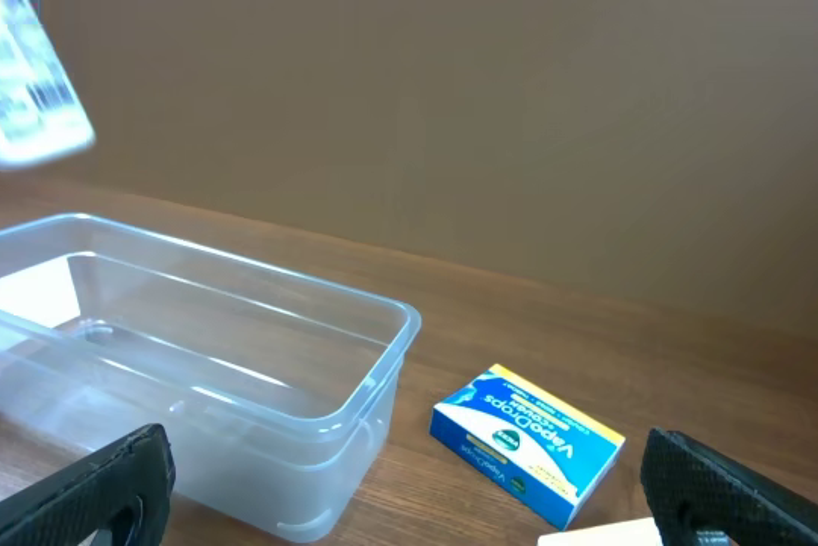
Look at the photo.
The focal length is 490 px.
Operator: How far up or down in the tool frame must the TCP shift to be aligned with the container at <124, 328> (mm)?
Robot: 151 down
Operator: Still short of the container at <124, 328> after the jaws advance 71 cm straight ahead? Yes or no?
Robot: no
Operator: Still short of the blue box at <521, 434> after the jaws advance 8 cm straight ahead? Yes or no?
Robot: yes
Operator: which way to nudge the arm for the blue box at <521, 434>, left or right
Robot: right
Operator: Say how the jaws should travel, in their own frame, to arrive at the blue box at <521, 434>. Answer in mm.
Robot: 68 to the right; 170 down; 188 forward
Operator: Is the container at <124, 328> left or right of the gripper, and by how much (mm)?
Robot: 261 to the left
